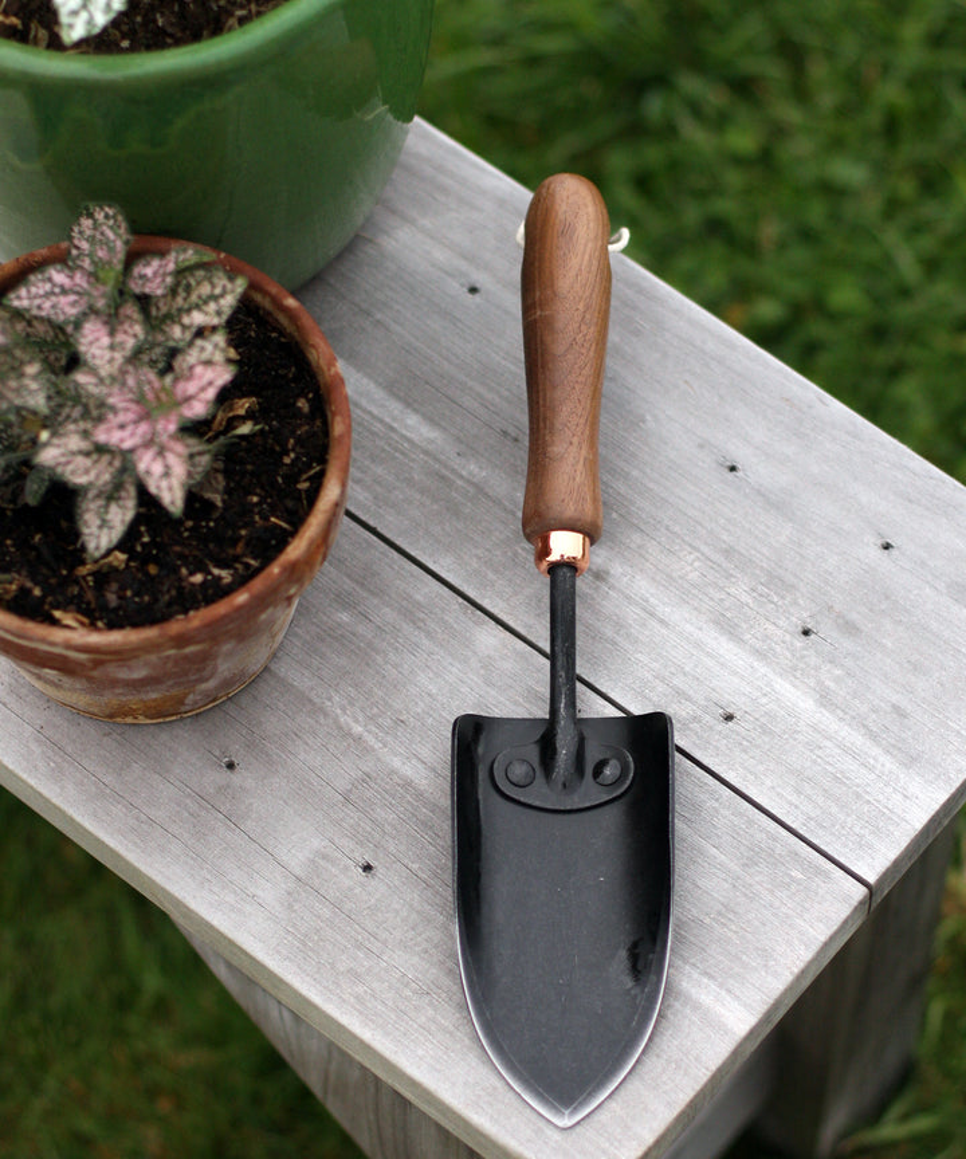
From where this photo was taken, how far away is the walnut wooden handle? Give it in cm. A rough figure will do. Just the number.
68
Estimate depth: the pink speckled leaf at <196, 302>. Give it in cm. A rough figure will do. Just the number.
61
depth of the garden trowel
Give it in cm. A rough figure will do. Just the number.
66
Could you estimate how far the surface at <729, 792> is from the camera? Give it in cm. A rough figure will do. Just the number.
67
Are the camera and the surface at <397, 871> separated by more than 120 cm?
no
